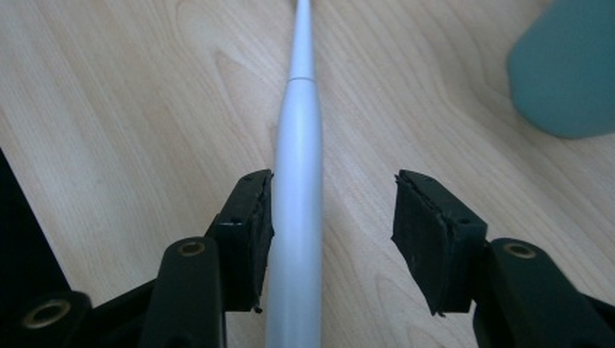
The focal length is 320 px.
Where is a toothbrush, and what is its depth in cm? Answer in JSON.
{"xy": [295, 257], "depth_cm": 14.5}
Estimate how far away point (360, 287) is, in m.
0.162
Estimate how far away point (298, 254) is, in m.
0.146
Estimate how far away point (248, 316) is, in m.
0.158
